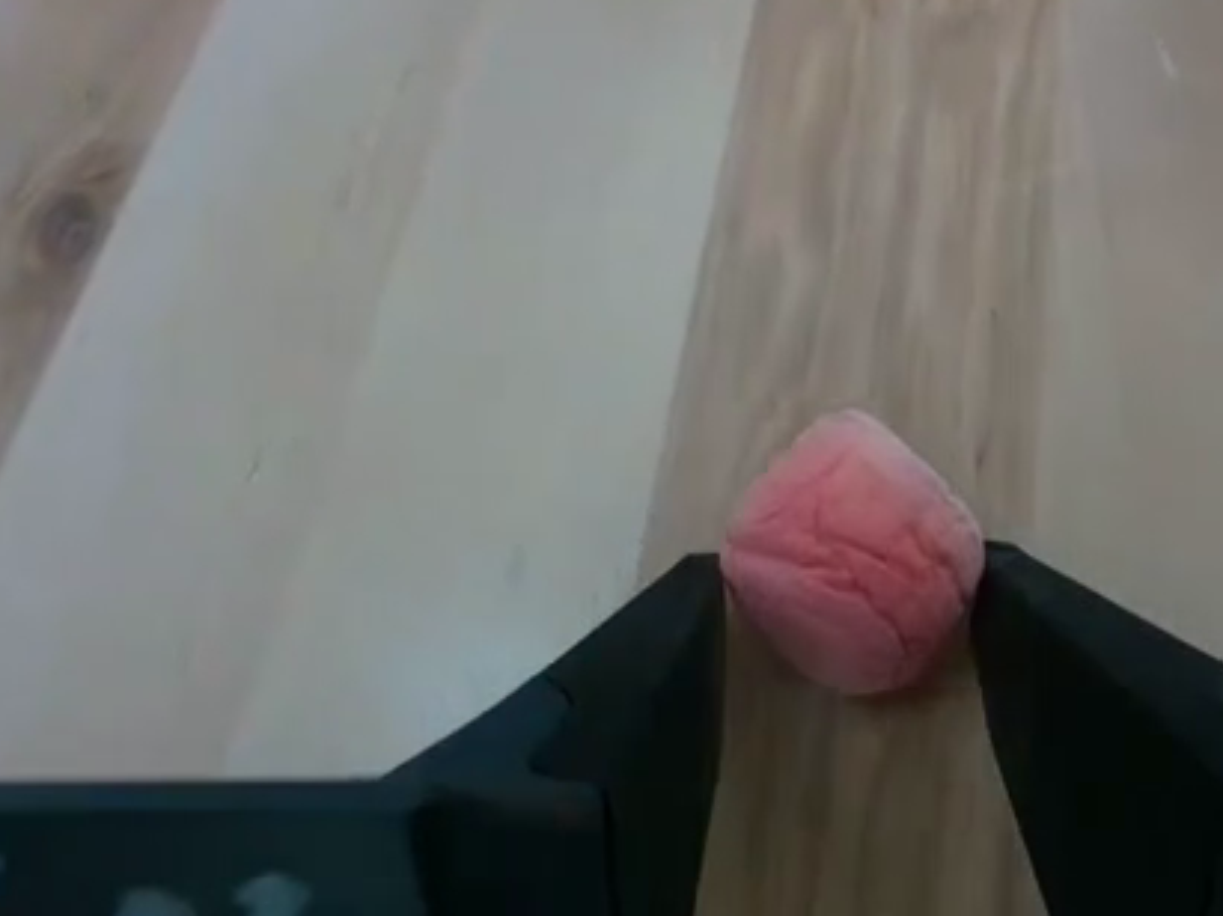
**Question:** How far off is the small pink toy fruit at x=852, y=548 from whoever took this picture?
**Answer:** approx. 10.1 cm

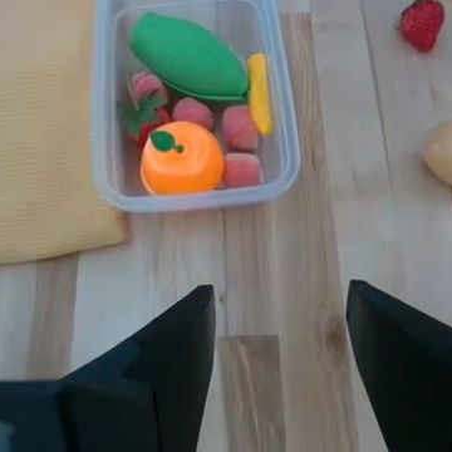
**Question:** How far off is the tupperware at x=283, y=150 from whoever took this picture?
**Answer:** approx. 24.9 cm

